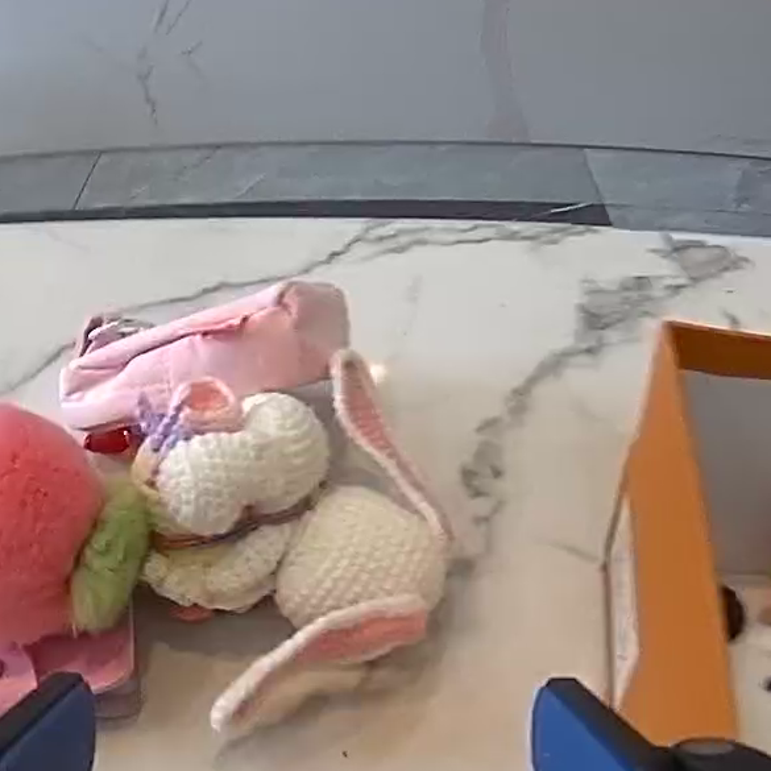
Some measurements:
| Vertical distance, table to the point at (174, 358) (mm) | 64 |
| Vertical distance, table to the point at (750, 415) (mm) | 86 |
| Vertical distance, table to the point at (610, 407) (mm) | 0 |
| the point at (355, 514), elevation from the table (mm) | 50 |
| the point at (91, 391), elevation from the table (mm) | 41 |
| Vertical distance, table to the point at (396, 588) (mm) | 36 |
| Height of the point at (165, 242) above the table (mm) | 0 |
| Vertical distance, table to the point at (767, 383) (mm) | 100 |
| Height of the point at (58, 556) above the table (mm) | 63 |
